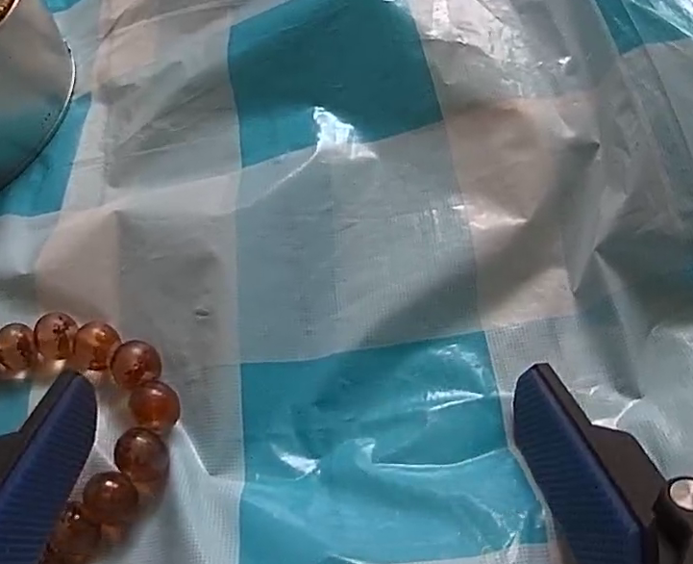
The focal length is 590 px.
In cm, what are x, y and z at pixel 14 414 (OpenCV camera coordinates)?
(-7.8, 3.3, 12.3)

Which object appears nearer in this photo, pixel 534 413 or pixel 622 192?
pixel 534 413

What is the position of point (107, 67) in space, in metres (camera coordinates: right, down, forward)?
(-0.083, -0.074, 0.185)

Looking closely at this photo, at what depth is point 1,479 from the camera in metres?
0.07

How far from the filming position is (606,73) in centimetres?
13.5

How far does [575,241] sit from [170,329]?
0.318ft

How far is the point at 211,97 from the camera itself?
0.539 ft

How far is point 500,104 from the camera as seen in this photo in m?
0.14

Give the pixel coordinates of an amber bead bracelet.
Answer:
(145, 427)

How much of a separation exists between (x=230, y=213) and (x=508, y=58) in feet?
0.28

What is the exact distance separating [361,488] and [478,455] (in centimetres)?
2.4

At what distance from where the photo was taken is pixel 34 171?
171 mm

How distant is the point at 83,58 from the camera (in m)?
0.19

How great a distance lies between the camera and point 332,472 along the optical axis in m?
0.11

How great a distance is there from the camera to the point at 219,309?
134 mm

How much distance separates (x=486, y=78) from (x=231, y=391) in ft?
0.33

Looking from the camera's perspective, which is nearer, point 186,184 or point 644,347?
point 644,347

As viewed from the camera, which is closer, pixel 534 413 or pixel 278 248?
pixel 534 413
